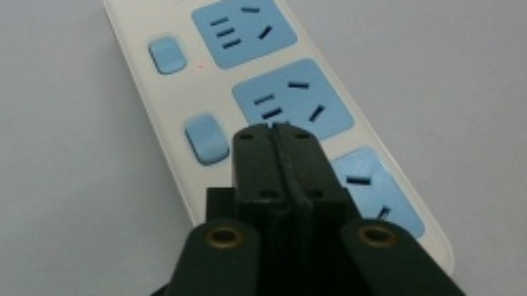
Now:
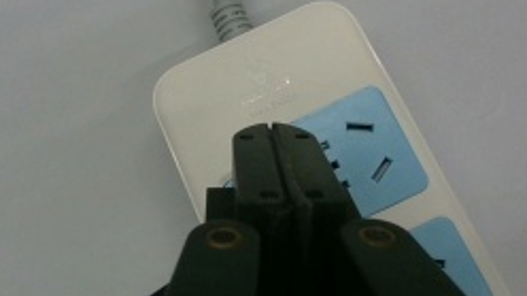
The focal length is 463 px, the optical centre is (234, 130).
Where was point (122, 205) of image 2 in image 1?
[69, 98]
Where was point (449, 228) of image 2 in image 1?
[313, 66]
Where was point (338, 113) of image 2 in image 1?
[235, 3]
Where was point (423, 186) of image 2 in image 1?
[295, 42]
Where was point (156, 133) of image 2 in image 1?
[103, 51]
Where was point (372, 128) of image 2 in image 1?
[260, 11]
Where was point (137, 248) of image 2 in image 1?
[77, 127]
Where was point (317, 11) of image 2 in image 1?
out of view
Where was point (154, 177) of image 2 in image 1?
[98, 79]
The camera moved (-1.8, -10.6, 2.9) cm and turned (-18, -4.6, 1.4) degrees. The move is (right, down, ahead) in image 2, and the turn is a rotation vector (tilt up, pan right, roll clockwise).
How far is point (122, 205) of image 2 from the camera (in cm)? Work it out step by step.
Match in image 1: (69, 98)
Lens distortion: small
Without the rotation = (69, 98) rotated by (18, 4.6, -1.4) degrees = (97, -50)
Disparity in y = -50 - 205 = -255 px
Pixels from centre = -50 - 130 = -180 px
Depth = (focal length * move down - pixels from centre * move ahead) / disparity = (463 * (-10.6) - (-180) * 2.9) / (-255) = (-4907.8 - (-522)) / (-255) = -4385.8 / (-255) = 17.2 cm
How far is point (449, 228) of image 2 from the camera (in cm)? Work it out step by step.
Match in image 1: (313, 66)
Lens distortion: small
Without the rotation = (313, 66) rotated by (18, 4.6, -1.4) degrees = (359, -100)
Disparity in y = -100 - 228 = -328 px
Pixels from centre = -100 - 130 = -230 px
Depth = (focal length * move down - pixels from centre * move ahead) / disparity = (463 * (-10.6) - (-230) * 2.9) / (-328) = (-4907.8 - (-667)) / (-328) = -4240.8 / (-328) = 12.9 cm
